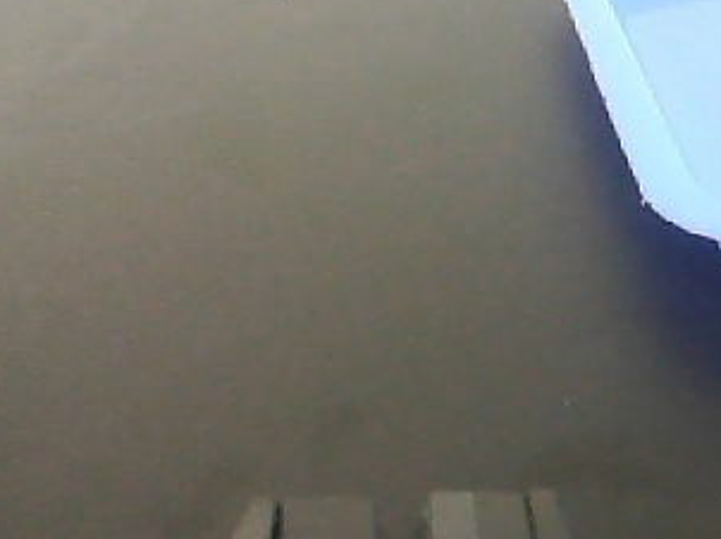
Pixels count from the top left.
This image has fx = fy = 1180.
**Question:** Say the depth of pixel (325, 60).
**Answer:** 480 mm

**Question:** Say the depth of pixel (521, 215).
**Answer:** 367 mm

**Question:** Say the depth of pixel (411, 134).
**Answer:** 420 mm

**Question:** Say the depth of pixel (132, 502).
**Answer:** 305 mm

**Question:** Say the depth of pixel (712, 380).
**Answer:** 293 mm

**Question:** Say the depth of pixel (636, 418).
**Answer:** 289 mm

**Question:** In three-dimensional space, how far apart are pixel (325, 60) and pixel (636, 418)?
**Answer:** 241 mm

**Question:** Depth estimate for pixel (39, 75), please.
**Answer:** 529 mm

